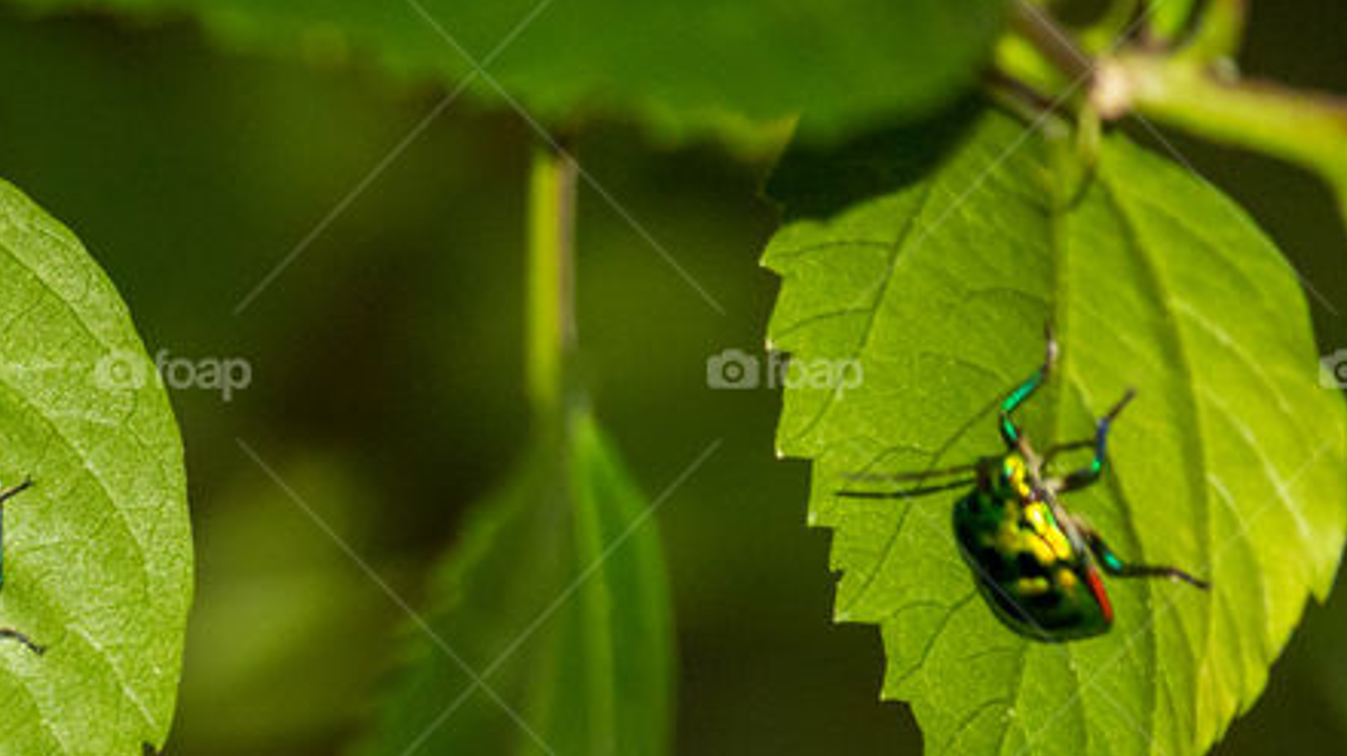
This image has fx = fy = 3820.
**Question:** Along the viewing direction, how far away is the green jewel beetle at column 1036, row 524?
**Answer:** Roughly 20 centimetres.

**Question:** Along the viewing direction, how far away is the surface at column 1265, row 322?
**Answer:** Roughly 21 centimetres.

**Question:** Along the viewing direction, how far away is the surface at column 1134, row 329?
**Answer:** Roughly 21 centimetres.

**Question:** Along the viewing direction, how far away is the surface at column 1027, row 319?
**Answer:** Roughly 21 centimetres.

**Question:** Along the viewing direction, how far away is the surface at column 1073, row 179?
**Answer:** Roughly 21 centimetres.

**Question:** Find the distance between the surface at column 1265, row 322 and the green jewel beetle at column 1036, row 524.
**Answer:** Roughly 2 centimetres.

